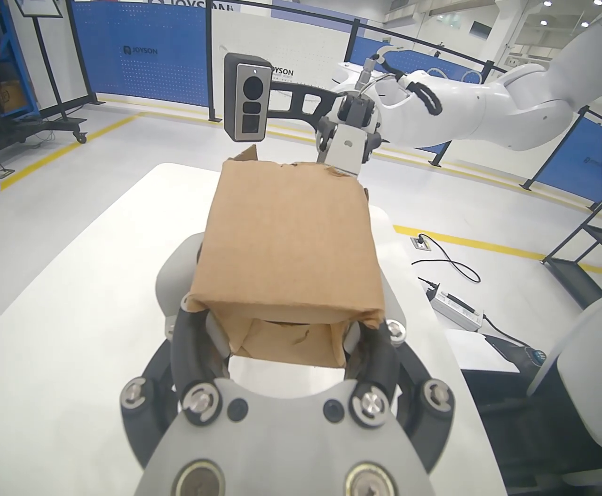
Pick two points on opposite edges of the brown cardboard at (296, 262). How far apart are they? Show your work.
Real span ≈ 7.2 cm
Opposite edges: (203, 240), (381, 283)
Apparent span = √((381 − 203)² + (283 − 240)²) = 183 px
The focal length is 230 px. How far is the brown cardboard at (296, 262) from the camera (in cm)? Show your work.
Distance = focal length × real span / apparent span = 230 × 7.2 / 183 = 9.0 cm
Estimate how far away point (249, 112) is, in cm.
19.8
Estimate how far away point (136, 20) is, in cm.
207.6
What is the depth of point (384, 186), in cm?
222.6
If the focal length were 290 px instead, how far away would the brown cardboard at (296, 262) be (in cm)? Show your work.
Distance = focal length × real span / apparent span = 290 × 7.2 / 183 = 11.4 cm
